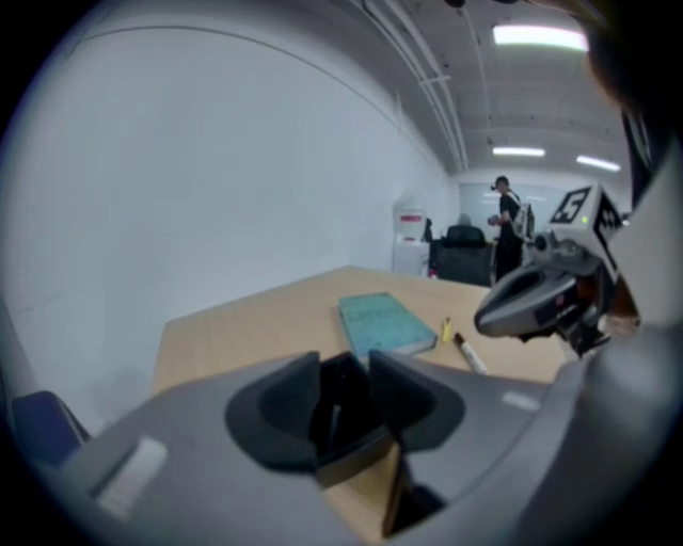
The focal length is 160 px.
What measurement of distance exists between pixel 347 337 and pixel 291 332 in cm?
14.3

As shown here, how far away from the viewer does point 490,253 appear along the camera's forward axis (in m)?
0.957

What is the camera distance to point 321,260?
0.897 m

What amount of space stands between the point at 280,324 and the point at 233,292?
317mm

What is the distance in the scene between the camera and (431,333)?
11.64 inches

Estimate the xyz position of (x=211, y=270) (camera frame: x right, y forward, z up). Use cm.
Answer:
(-48.8, 50.5, 1.2)

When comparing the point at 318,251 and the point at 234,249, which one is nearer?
the point at 234,249

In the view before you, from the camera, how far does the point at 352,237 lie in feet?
3.484

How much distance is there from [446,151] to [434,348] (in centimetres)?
572.5

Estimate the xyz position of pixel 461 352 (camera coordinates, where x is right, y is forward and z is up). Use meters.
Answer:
(0.247, 0.269, -0.164)

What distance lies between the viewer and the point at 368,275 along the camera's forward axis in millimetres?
810

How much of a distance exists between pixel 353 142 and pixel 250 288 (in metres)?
1.117

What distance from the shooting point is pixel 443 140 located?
3.206m

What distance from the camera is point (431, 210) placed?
247.1 cm

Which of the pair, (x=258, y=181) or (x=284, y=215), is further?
(x=284, y=215)

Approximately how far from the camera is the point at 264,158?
564 mm

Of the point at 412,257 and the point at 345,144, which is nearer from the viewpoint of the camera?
the point at 345,144

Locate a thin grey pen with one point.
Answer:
(334,414)
